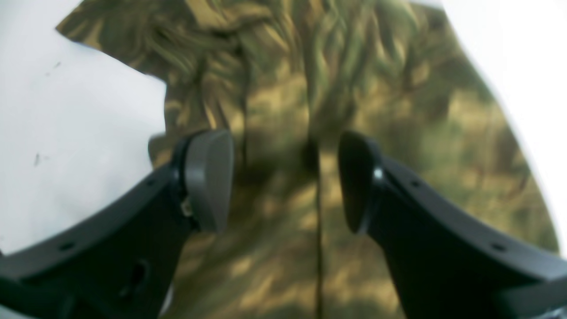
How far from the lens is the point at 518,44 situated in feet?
0.948

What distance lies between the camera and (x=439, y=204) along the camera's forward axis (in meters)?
0.065

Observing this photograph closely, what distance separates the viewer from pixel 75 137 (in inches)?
10.74

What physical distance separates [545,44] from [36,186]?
0.603 meters

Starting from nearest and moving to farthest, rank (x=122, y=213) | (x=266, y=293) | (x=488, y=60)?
(x=122, y=213), (x=266, y=293), (x=488, y=60)

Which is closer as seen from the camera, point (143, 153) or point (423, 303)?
point (423, 303)

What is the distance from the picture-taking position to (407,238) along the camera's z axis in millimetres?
70

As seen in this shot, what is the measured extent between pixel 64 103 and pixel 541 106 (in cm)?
54.6

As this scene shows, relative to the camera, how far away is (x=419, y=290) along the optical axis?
0.066 meters

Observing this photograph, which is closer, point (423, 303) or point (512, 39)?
point (423, 303)

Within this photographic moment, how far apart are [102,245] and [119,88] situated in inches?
12.06

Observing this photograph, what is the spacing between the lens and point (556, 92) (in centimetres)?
26.5

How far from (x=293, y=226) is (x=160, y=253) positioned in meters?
0.146

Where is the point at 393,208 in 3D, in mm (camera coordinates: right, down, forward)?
(35, 16, 77)

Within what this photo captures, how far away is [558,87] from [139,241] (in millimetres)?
416

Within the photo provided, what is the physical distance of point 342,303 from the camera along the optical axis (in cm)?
19.7

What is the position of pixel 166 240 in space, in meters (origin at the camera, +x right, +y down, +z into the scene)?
(-0.038, 0.026, 0.078)

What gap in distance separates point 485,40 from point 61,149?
0.513 metres

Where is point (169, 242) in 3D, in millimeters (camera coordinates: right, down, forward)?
(-38, 27, 80)

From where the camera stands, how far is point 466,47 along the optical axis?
0.291 meters

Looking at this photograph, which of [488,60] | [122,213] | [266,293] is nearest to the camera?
[122,213]

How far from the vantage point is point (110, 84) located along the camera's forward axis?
0.972ft
